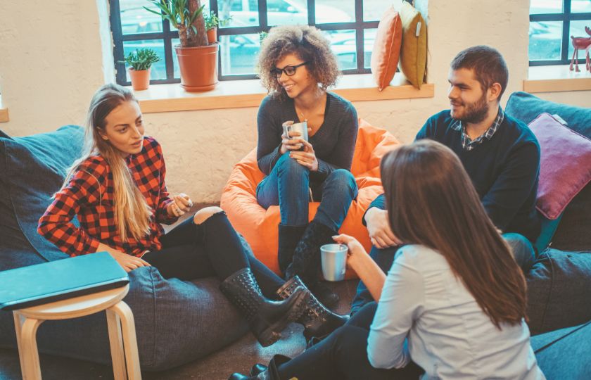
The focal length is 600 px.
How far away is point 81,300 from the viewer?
1.60 m

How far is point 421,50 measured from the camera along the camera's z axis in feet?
12.1

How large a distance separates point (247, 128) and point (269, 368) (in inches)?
94.3

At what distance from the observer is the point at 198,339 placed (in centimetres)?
211

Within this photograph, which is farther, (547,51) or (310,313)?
(547,51)

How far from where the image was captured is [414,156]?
1.31m

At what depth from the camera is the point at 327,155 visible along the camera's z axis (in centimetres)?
290

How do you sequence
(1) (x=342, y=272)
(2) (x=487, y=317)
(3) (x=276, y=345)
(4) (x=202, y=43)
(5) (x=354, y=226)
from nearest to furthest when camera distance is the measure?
1. (2) (x=487, y=317)
2. (1) (x=342, y=272)
3. (3) (x=276, y=345)
4. (5) (x=354, y=226)
5. (4) (x=202, y=43)

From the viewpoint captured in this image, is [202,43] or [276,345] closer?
[276,345]

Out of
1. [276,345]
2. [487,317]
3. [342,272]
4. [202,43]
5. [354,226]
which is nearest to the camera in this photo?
[487,317]

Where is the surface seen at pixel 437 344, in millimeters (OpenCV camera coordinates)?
(313, 339, 1319)

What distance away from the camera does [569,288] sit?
202 centimetres

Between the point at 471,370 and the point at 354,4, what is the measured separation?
11.2ft

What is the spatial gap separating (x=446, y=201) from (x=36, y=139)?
1954 mm

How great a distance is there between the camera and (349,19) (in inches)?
168

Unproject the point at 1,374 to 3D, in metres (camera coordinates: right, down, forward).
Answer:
(-1.03, 0.64, 2.10)

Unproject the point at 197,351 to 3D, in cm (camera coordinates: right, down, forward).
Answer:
(-35, 57, 212)

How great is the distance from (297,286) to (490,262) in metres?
1.03

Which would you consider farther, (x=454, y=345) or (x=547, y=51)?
(x=547, y=51)

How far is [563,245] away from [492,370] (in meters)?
1.22

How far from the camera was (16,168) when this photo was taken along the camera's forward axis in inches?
94.0

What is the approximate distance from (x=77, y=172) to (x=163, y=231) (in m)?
0.47

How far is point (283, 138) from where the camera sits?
268 cm
